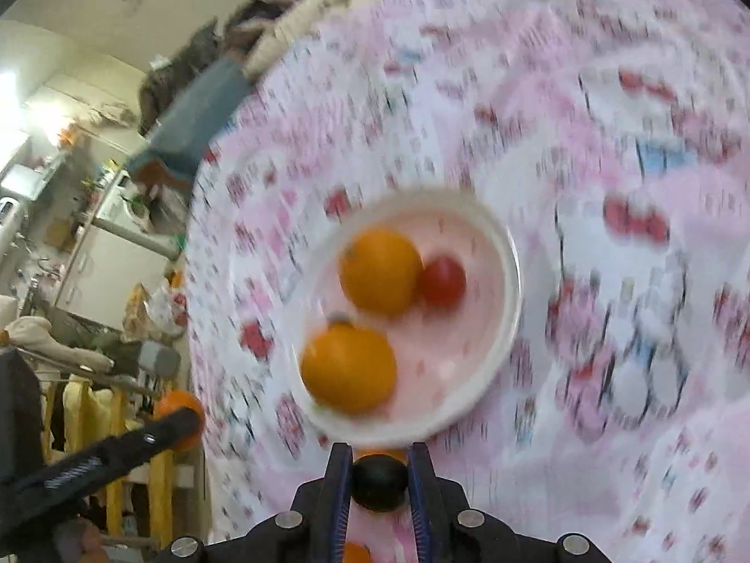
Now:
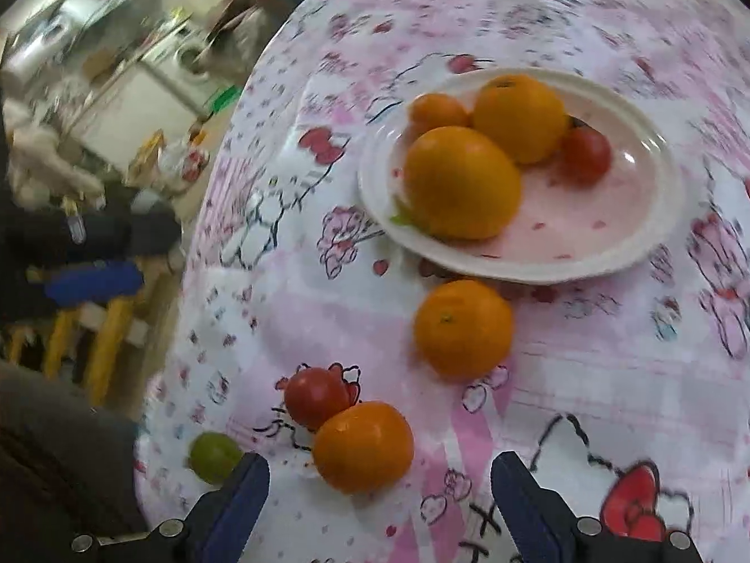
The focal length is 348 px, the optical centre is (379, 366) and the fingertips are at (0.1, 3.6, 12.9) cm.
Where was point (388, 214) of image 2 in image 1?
[311, 405]
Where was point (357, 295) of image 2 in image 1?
[315, 466]
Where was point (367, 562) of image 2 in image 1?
out of view
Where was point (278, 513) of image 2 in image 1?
out of view
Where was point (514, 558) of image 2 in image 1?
out of view
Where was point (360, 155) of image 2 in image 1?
[283, 346]
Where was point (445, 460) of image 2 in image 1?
out of view
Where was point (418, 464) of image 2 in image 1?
out of view
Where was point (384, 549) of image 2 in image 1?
out of view
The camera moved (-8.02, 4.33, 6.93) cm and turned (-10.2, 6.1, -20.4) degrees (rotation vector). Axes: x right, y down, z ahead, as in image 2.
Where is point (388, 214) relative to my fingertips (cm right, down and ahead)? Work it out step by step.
Same point in image 1: (311, 405)
Lens distortion: small
With the camera's turn undone = (311, 405) rotated by (10.2, -6.1, 20.4) degrees = (273, 311)
Parallax in x = 273 − 388 = -115 px
Pixels from centre = 273 − 379 = -106 px
Depth = (focal length × move right − pixels from centre × move ahead) ÷ parallax = (348 × (-8.02) − (-106) × 6.93) ÷ (-115) = (-2790.96 − (-734.58)) ÷ (-115) = -2056.38 ÷ (-115) = 17.9 cm
Right of the camera ≈ 0.5 cm
Down from the camera ≈ -8.3 cm
Offset = (right, down, depth) − fingertips = (0.5, -8.3, 17.9) − (0.1, 3.6, 12.9) = (0.4, -11.9, 5.0) cm
Between the fingers? no
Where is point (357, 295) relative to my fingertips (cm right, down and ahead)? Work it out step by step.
Same point in image 1: (315, 466)
Lens distortion: small
With the camera's turn undone = (315, 466) rotated by (10.2, -6.1, 20.4) degrees = (258, 370)
Parallax in x = 258 − 357 = -99 px
Pixels from centre = 258 − 379 = -121 px
Depth = (focal length × move right − pixels from centre × move ahead) ÷ parallax = (348 × (-8.02) − (-121) × 6.93) ÷ (-99) = (-2790.96 − (-838.53)) ÷ (-99) = -1952.43 ÷ (-99) = 19.7 cm
Right of the camera = (x − centre x) × depth ÷ focal length = (357 − 379) × 19.7 ÷ 348 = -1.2 cm
Down from the camera = (y − centre y) × depth ÷ focal length = (295 − 366) × 19.7 ÷ 348 = -4.0 cm
Offset = (right, down, depth) − fingertips = (-1.2, -4.0, 19.7) − (0.1, 3.6, 12.9) = (-1.3, -7.6, 6.8) cm
Between the fingers? no
